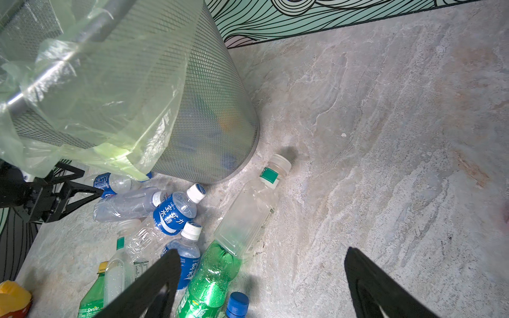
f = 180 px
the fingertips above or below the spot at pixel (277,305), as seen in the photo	Above
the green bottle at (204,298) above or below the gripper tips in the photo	Below
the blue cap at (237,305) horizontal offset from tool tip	Left 3.2 cm
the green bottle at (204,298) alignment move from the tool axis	Left 7.9 cm, down 19.6 cm
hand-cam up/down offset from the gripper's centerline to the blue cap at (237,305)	Down 20.0 cm
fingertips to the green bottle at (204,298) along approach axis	8.1 cm
